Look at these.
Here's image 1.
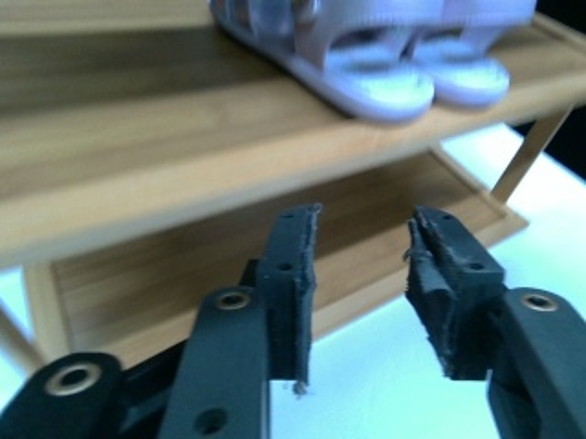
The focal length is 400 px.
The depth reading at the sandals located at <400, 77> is 19.1 cm.
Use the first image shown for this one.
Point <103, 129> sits 16.6 cm from the camera.
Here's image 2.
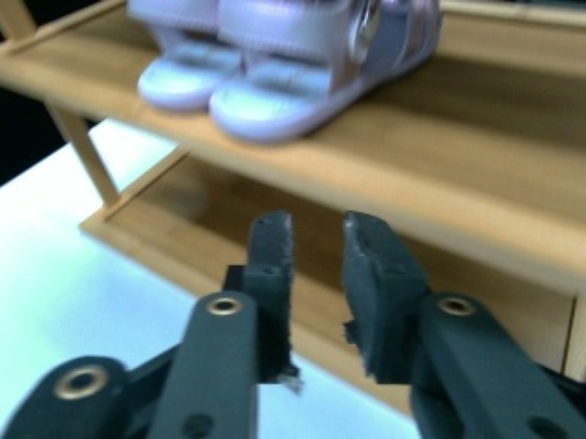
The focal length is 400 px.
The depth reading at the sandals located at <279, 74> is 19.9 cm.
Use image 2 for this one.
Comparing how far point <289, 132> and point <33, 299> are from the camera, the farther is point <33, 299>.
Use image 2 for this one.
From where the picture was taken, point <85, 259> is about 39.7 cm away.
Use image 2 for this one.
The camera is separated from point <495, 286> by 33.4 cm.
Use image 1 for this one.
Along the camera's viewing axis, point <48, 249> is 12.7 cm out.
